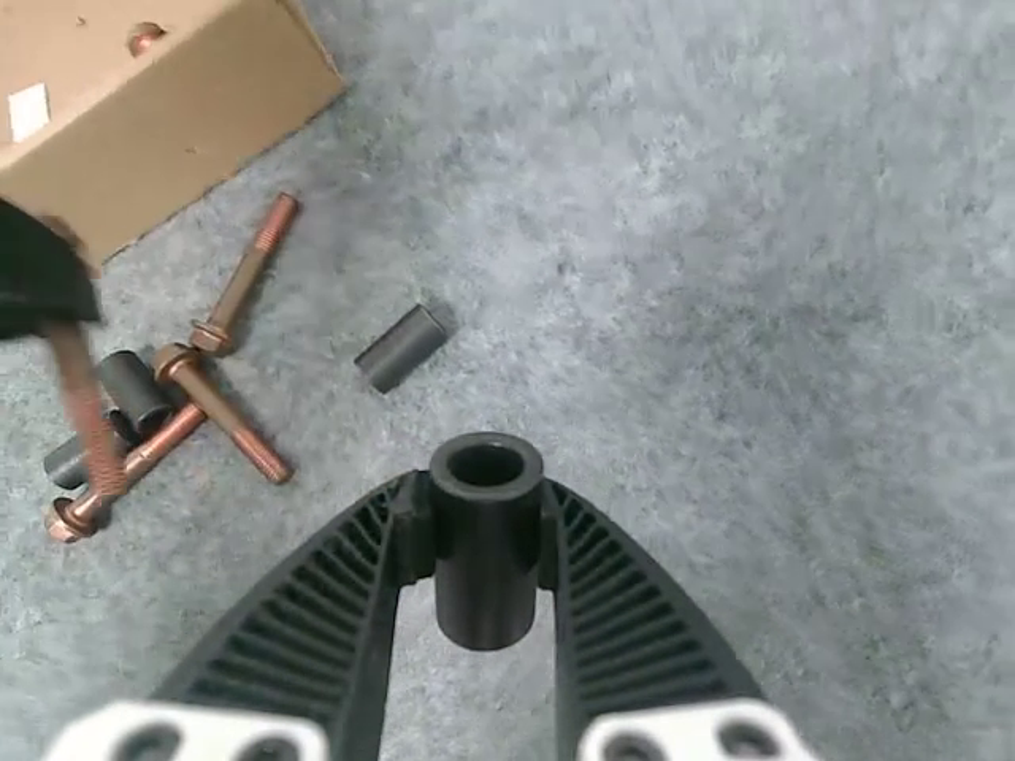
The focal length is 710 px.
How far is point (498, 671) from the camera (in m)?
0.251
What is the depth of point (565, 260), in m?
0.281
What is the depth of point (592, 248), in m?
0.280
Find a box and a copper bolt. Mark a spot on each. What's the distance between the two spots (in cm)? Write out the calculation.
Box: pixel (146, 130), depth ≈ 27.5 cm
Copper bolt: pixel (213, 333), depth ≈ 28.8 cm
Offset across the image ≈ 7.9 cm
Depth offset = 28.8 - 27.5 = 1.3 cm
Distance = √(offset across the image² + depth offset²) = √(7.9² + 1.3²) = 8.0 cm
